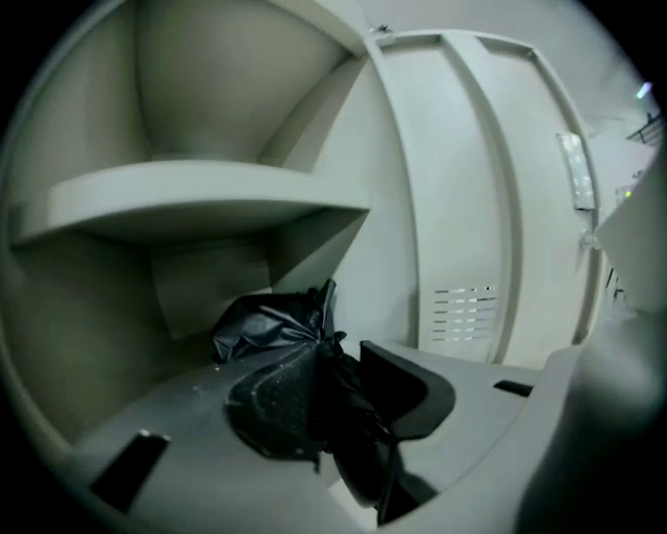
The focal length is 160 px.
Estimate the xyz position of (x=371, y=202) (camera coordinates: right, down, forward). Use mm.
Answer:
(42, -71, 167)

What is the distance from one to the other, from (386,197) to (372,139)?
71 mm

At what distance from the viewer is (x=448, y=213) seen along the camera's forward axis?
0.13m

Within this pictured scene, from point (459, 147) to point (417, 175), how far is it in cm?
5.5

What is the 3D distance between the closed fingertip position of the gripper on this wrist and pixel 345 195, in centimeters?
12.9

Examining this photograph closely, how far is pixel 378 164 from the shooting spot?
0.15m

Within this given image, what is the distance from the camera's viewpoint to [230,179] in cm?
7.6

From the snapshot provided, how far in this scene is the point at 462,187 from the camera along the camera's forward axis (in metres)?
0.12

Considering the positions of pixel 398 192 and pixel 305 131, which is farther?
pixel 305 131

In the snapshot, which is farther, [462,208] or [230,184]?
[462,208]

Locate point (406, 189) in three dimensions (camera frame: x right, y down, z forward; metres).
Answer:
(0.072, -0.076, 0.138)

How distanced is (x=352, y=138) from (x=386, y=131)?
0.05 meters

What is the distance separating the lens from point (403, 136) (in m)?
0.12

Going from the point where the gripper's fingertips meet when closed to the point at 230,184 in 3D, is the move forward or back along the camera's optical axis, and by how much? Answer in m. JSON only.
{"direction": "back", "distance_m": 0.034}

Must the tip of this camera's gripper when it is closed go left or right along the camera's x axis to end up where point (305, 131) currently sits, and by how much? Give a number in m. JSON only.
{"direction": "left", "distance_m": 0.057}

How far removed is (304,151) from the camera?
0.770 feet

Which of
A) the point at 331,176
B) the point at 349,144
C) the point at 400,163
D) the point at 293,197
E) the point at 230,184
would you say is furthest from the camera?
the point at 331,176

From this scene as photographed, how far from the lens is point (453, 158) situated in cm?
11.2

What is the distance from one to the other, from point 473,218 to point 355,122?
0.17 meters

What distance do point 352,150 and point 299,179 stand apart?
0.11 m

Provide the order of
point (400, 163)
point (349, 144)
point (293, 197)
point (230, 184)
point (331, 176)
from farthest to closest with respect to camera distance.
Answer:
point (331, 176), point (349, 144), point (400, 163), point (293, 197), point (230, 184)

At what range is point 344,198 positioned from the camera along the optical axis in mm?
148

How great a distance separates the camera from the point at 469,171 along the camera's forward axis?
10.9 centimetres

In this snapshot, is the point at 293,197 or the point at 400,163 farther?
the point at 400,163

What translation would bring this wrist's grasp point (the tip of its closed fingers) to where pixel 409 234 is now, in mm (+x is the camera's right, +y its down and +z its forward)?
(67, -86, 38)

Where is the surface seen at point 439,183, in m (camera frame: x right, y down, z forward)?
(0.100, -0.079, 0.123)
